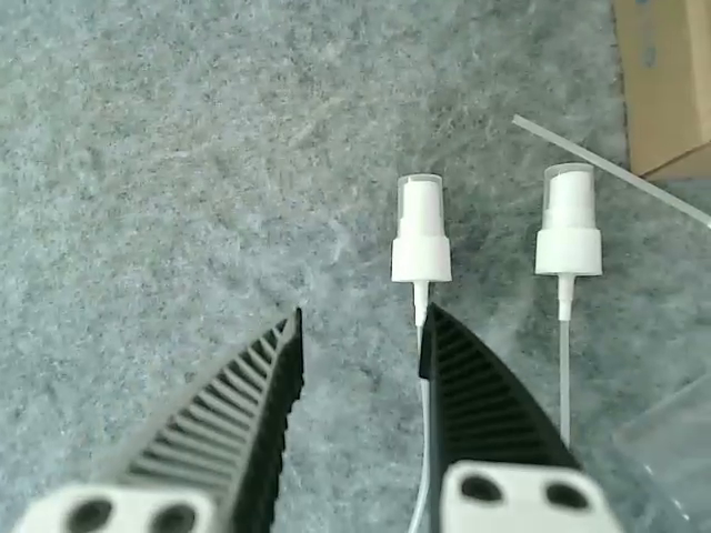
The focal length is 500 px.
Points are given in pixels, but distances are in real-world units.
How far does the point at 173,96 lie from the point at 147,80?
1.4cm

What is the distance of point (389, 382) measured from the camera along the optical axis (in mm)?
195

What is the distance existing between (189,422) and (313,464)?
4.59 inches

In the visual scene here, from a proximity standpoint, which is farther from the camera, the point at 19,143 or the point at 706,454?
the point at 19,143

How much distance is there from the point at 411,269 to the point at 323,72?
0.09m

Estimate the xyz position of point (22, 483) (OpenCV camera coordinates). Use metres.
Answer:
(-0.144, 0.092, 0.217)

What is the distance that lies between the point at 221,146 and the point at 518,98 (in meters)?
0.12

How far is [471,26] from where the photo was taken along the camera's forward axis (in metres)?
0.19

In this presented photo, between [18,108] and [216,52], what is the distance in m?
0.09

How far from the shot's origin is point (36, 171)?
0.22 meters

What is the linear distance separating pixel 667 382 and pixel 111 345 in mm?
217

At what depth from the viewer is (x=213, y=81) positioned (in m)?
0.21

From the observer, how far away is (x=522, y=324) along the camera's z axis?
188 millimetres

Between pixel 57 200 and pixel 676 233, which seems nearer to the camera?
pixel 676 233

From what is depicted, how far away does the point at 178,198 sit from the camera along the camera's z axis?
0.21 m

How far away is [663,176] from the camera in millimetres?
177

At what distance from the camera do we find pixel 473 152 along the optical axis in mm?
192

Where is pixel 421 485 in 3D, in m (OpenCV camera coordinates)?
(0.026, 0.082, 0.193)

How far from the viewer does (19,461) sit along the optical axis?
217 millimetres

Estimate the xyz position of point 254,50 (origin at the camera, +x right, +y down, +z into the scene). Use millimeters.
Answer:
(-41, -91, 206)
